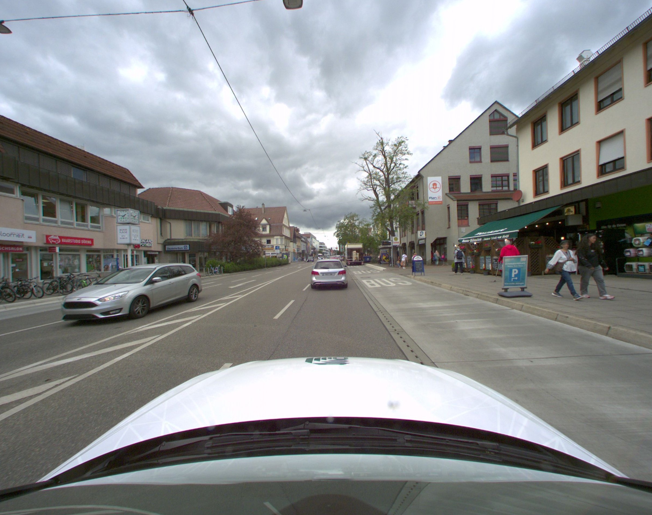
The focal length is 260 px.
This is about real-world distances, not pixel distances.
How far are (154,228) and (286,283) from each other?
24.8 meters

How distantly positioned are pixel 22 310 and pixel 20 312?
0.59m

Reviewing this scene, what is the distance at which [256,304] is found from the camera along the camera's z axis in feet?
28.4

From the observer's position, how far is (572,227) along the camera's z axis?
46.9 ft

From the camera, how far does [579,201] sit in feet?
42.9

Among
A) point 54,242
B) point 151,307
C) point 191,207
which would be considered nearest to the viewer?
point 151,307

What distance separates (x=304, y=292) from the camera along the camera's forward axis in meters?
11.7

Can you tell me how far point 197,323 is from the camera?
242 inches

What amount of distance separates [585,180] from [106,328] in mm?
20134

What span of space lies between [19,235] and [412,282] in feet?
82.0

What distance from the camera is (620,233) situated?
10.7m

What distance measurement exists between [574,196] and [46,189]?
32087 millimetres

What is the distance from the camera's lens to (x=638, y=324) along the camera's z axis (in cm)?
436

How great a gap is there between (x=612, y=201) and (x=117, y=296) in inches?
763

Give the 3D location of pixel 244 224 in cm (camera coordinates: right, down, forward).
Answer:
(-1086, -434, 3471)

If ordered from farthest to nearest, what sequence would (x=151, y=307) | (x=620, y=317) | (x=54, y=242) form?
(x=54, y=242) > (x=151, y=307) > (x=620, y=317)

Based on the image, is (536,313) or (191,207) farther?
(191,207)

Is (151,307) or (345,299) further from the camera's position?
(345,299)

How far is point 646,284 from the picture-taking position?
795 centimetres

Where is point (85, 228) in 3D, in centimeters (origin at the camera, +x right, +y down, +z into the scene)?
(-2113, -245, 2275)

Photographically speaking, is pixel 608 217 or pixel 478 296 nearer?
pixel 478 296

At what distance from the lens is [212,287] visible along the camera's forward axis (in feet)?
49.5

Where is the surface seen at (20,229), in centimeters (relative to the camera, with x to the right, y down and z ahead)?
(-2048, -182, 1736)
